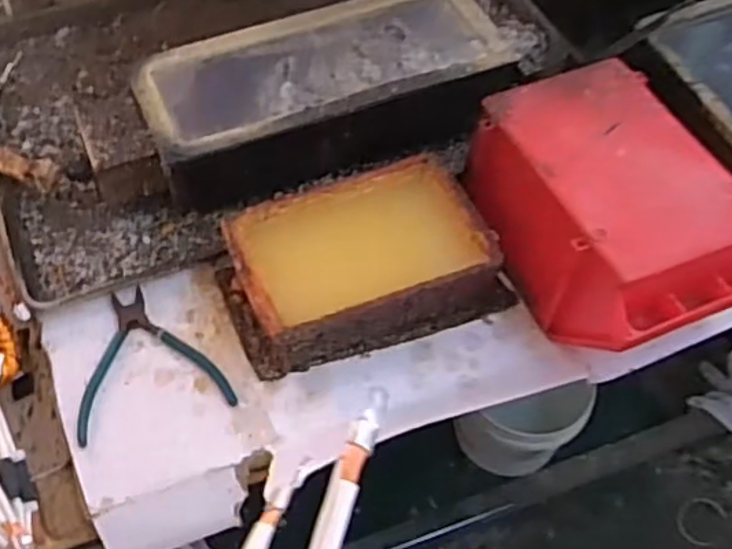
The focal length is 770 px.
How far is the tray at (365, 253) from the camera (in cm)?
65.5
